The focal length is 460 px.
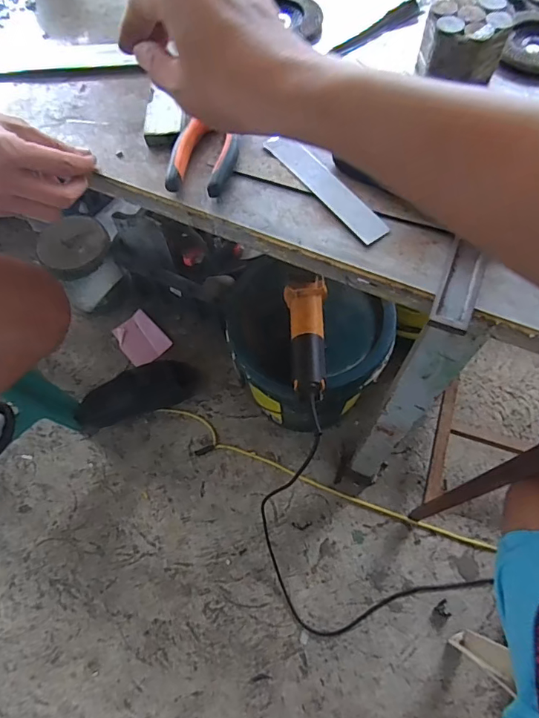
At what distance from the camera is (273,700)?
2.829 feet

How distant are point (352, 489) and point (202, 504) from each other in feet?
1.109

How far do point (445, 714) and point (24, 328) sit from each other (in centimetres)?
98.2

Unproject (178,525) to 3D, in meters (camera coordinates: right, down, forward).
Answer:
(-0.199, 0.366, 1.004)

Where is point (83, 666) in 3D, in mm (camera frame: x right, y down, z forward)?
(-362, 599, 891)

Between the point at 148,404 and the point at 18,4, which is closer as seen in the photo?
the point at 18,4

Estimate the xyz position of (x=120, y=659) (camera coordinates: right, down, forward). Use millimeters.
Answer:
(-291, 588, 896)

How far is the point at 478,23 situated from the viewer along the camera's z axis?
402 millimetres

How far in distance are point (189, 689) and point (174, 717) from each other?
5.0 cm

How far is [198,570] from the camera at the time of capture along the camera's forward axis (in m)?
0.961

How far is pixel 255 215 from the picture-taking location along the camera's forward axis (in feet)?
1.260

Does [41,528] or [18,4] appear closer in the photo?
[18,4]

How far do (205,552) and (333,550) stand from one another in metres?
0.273

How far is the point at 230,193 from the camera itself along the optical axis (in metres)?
0.395

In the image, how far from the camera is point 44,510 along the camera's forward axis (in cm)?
102.3

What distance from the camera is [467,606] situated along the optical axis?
920mm

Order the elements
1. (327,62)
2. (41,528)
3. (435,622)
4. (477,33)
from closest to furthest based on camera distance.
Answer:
(327,62)
(477,33)
(435,622)
(41,528)

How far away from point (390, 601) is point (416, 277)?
31.96 inches

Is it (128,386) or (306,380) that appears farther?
(128,386)

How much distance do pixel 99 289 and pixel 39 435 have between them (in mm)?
381

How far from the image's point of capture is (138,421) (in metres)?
1.105

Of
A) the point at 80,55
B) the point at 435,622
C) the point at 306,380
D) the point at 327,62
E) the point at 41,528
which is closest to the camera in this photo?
the point at 327,62

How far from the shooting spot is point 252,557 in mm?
968
